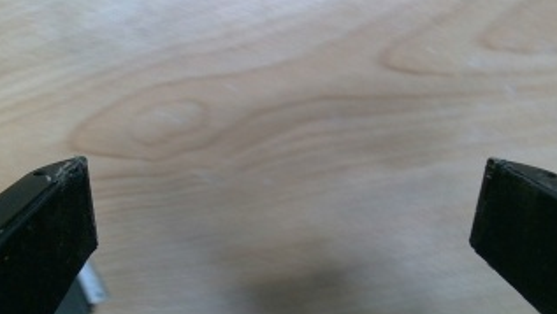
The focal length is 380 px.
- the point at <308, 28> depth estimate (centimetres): 11
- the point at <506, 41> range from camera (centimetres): 11
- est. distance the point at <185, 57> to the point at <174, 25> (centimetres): 1
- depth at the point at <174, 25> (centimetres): 11
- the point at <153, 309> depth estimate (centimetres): 13
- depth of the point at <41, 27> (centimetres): 11
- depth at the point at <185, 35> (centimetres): 11
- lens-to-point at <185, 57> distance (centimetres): 11
